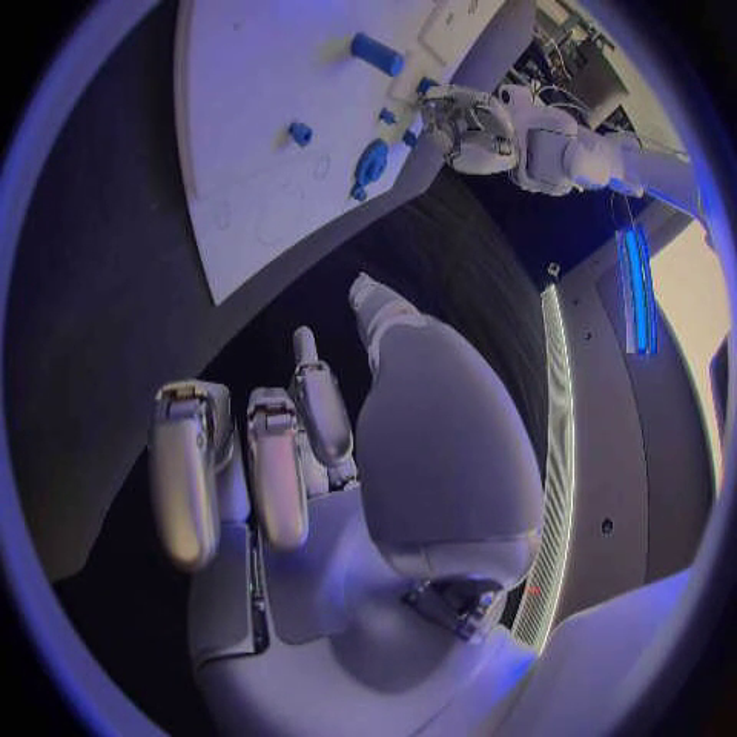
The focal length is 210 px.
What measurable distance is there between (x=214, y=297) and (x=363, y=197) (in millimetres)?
236

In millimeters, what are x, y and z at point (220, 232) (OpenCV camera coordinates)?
(-119, -90, 133)

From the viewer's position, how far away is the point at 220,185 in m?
0.096

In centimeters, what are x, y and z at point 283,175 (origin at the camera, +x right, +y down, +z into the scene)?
(-7.3, -14.0, 14.8)

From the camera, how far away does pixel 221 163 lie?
8.4 cm

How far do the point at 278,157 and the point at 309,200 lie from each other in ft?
0.278

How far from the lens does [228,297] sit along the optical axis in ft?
0.672

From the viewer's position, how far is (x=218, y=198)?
0.110 metres

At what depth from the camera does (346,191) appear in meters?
0.257

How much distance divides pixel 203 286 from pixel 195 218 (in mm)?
70

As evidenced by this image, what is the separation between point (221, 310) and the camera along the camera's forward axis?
20.9 cm

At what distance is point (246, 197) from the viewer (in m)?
0.133

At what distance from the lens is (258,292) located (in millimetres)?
258

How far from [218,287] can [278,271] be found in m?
0.109

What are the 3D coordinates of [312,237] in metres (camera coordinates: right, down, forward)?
(-0.077, -0.160, 0.285)

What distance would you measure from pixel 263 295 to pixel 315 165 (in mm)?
165

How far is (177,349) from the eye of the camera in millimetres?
169
